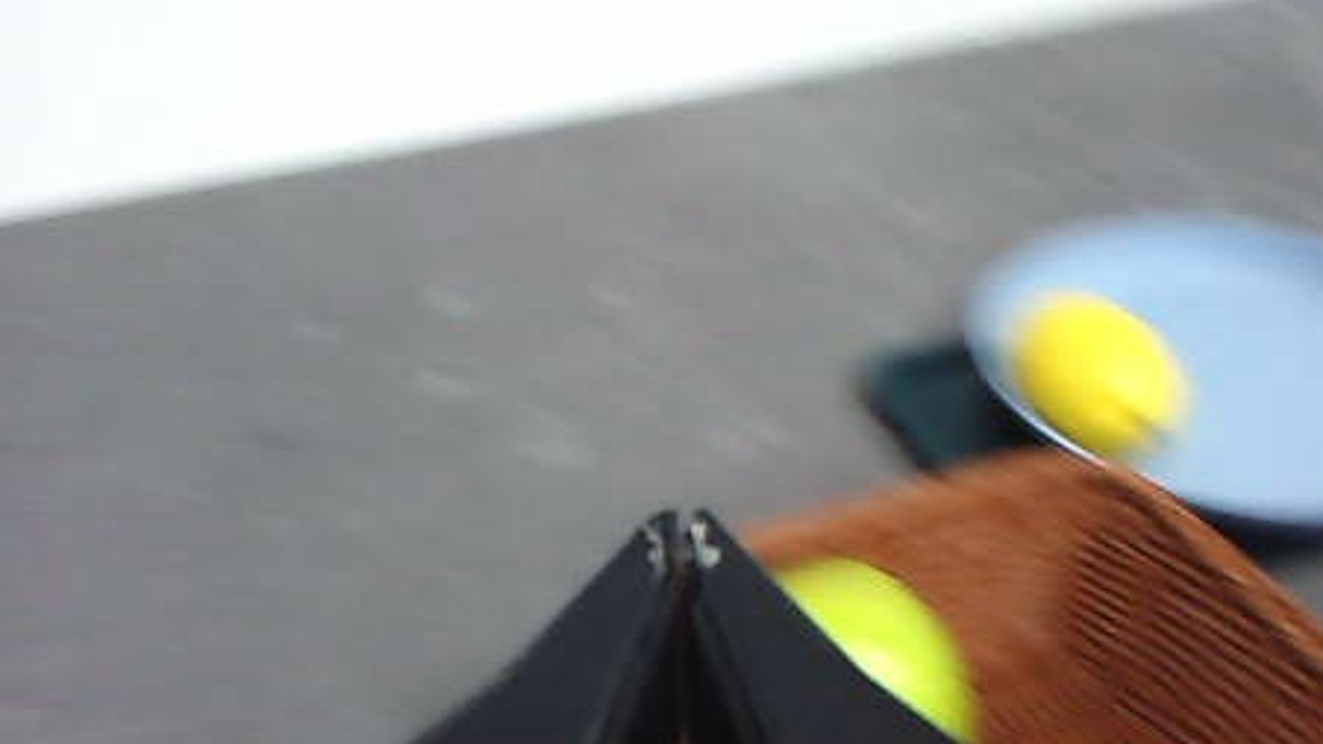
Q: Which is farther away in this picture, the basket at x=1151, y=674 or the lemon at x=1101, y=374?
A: The lemon
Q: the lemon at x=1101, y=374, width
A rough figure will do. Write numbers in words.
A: Three inches
